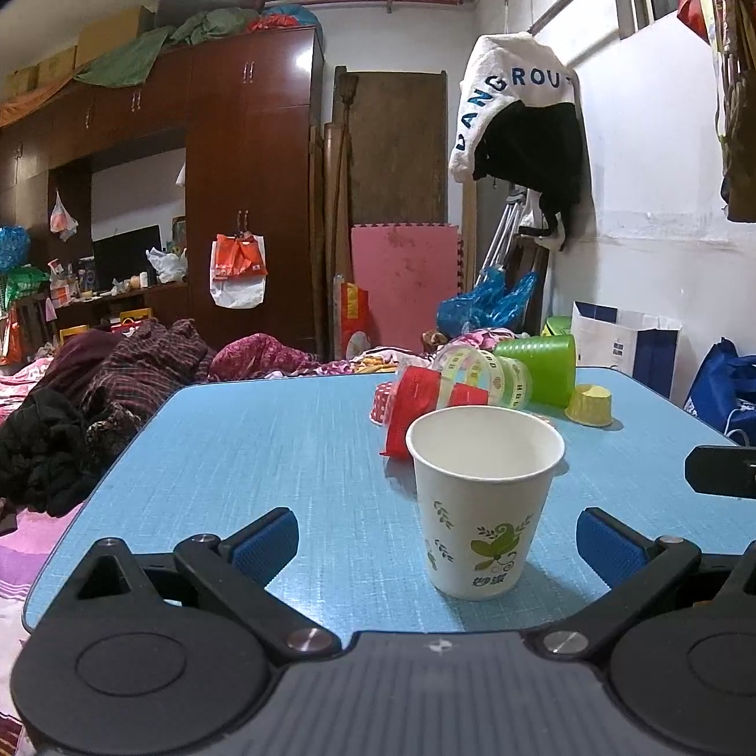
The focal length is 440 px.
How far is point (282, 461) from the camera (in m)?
0.318
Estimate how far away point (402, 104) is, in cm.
244.1
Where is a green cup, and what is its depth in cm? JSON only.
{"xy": [547, 358], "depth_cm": 41.7}
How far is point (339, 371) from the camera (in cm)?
133.2
